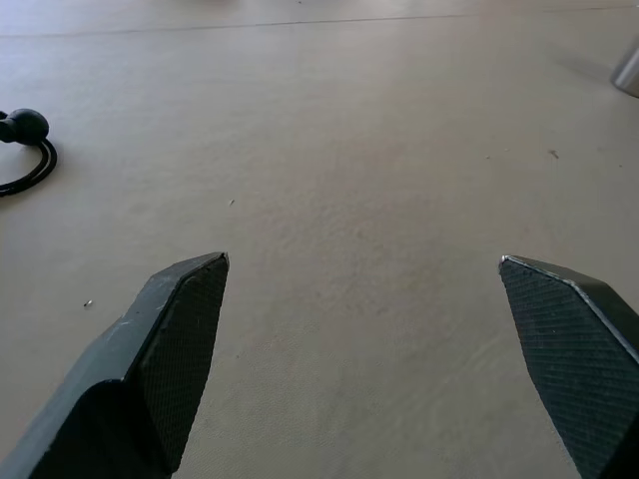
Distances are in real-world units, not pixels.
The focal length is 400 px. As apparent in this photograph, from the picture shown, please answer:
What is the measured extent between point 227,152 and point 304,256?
76 millimetres

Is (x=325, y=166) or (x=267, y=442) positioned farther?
(x=325, y=166)

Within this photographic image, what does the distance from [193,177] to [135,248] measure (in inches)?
1.85

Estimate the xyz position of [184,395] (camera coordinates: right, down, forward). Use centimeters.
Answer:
(-2.5, 2.8, 7.2)

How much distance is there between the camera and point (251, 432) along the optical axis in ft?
0.379

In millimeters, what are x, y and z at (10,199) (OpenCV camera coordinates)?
(-135, -18, 168)

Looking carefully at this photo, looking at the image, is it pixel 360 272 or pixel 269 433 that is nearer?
pixel 269 433

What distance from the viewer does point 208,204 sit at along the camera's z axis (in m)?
0.179

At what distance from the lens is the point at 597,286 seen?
73 millimetres

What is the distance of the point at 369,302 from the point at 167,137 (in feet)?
0.450

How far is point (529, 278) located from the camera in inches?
3.49

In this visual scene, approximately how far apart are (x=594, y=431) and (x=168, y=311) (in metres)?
0.075

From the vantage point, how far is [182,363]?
7.1 centimetres

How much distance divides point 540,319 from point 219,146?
170mm

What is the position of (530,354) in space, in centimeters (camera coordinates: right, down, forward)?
(4.7, 2.5, 8.7)

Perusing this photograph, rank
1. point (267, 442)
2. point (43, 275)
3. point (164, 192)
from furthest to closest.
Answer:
point (164, 192)
point (43, 275)
point (267, 442)

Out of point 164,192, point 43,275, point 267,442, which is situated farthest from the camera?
point 164,192

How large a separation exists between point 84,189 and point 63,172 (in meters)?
0.017

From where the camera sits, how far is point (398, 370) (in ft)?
0.443

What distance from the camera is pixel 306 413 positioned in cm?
12.3

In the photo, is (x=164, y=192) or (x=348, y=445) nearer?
(x=348, y=445)

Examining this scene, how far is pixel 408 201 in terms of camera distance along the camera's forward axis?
0.623ft

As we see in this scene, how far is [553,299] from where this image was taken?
7.9 centimetres
